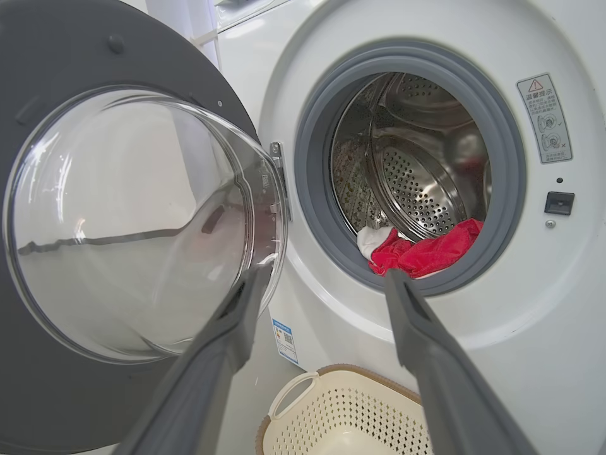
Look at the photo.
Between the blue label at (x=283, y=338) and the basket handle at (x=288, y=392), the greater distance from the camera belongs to the blue label.
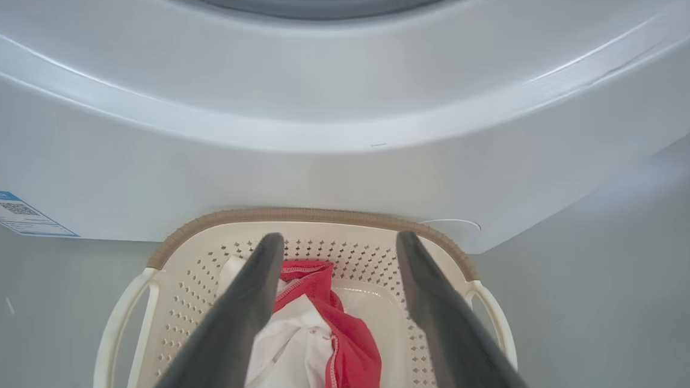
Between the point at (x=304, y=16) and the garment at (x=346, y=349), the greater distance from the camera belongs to the garment at (x=346, y=349).
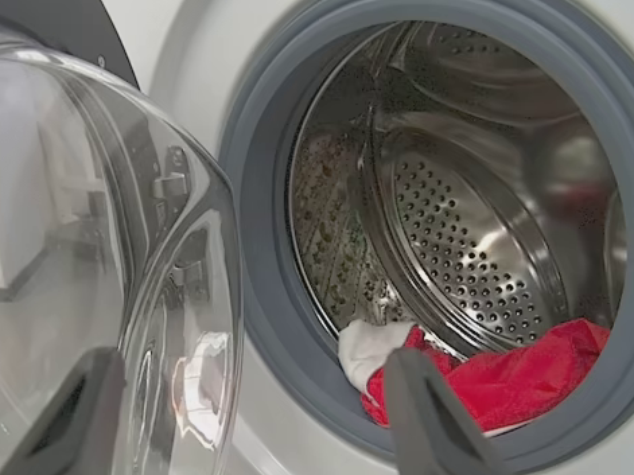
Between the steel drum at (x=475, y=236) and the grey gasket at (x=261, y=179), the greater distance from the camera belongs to the steel drum.
